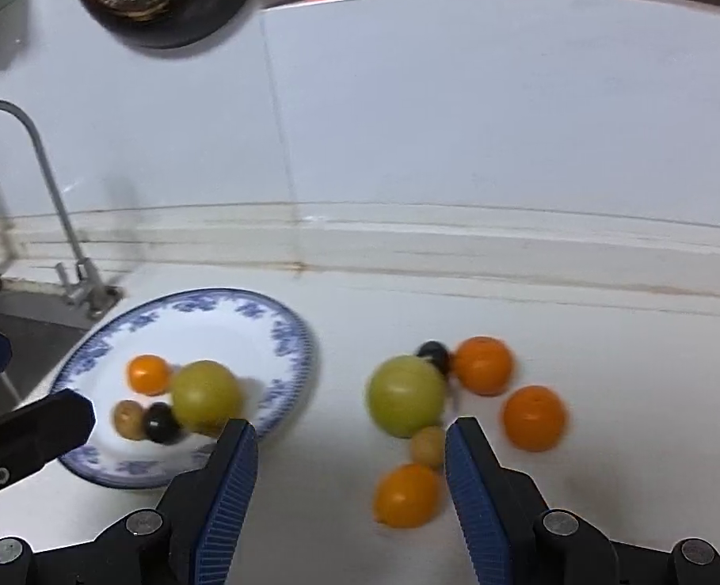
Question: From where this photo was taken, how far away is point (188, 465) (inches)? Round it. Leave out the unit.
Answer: 11

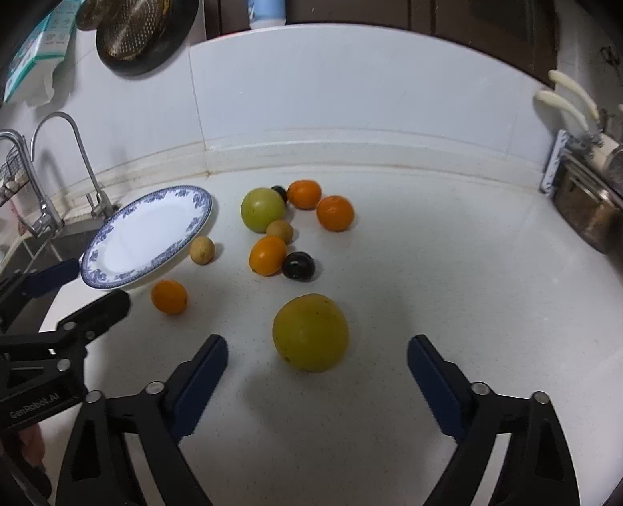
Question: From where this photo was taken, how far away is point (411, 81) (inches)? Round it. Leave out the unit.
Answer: 12

